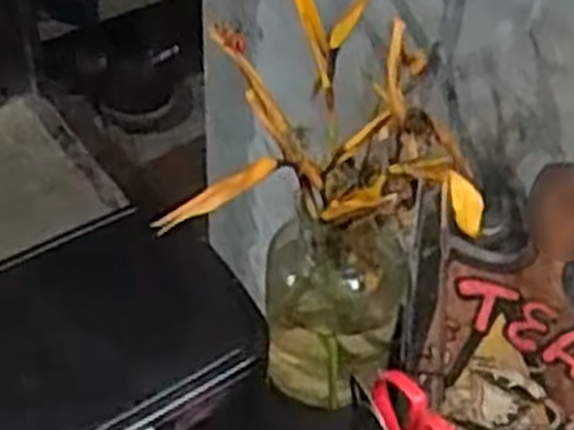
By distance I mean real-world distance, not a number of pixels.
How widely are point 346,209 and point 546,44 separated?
16.9 cm

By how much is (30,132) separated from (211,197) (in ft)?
5.040

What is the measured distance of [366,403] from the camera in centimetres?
55.7

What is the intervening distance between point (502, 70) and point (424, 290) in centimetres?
16.4

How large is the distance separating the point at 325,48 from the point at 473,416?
29.0 cm

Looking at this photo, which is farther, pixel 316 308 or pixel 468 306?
pixel 316 308

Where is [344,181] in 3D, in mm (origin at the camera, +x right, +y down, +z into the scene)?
(41, -24, 717)

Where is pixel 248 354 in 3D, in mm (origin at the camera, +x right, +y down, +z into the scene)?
(-21, 74, 540)

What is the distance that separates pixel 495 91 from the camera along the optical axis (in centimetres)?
68.7

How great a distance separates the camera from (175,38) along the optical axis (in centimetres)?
274.5

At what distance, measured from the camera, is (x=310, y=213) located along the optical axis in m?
0.707

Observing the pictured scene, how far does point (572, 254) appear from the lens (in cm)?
66.7

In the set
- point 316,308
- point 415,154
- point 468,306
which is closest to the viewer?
point 415,154

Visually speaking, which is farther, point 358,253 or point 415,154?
point 358,253

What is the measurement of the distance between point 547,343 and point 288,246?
213 mm

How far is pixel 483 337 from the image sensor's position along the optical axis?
2.316 feet

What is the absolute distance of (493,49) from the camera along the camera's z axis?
0.670 m

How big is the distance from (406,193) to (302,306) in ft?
0.810

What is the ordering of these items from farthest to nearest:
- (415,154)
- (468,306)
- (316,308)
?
(316,308)
(468,306)
(415,154)

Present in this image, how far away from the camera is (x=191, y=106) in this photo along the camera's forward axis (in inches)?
105.24

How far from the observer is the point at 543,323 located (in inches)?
26.71

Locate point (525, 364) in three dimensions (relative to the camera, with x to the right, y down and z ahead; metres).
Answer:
(0.164, 0.103, 0.700)
